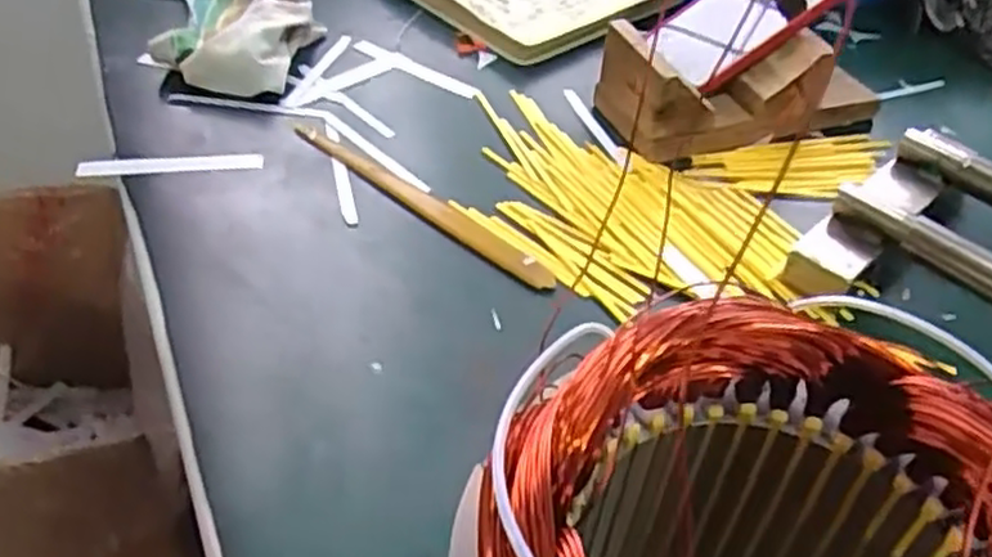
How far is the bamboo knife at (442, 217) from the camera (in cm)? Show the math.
Edge pixels: (300, 126), (555, 287)
True size across the line of sight ≈ 18.3 cm
Apparent size = √((555 - 300)² + (287 - 126)²) = 302 px
Focal length ≈ 870 px
Depth = focal length × true size / apparent size = 870 × 18.3 / 302 = 52.7 cm
